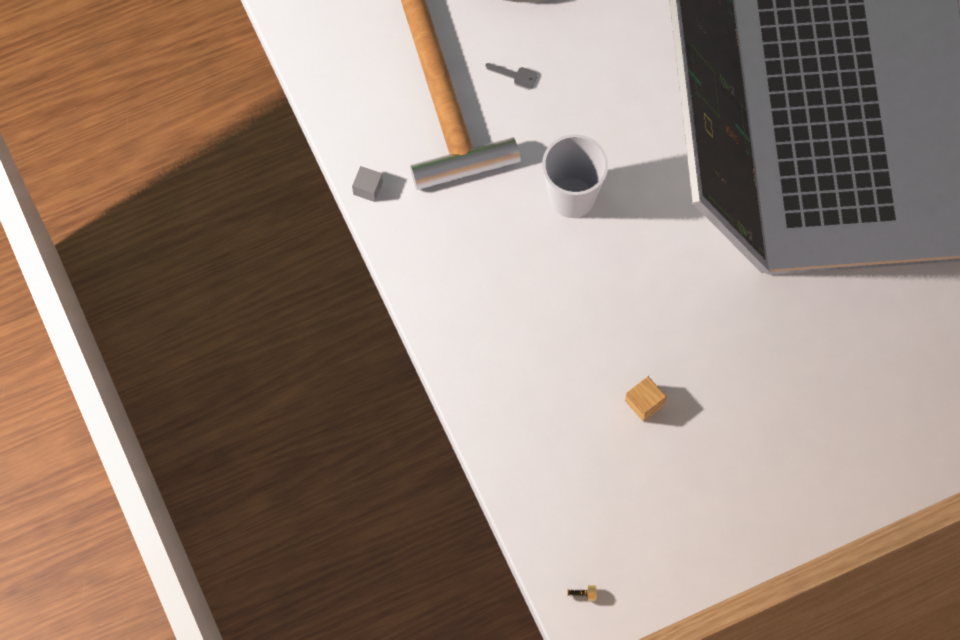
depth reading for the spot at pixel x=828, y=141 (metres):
2.4
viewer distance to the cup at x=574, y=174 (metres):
2.4
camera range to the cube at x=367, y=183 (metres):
2.3
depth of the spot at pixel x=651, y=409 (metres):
2.3
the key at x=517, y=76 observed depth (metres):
2.4
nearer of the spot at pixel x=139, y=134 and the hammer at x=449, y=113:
hammer at x=449, y=113
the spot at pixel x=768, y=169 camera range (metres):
2.4
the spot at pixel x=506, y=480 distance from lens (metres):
2.3
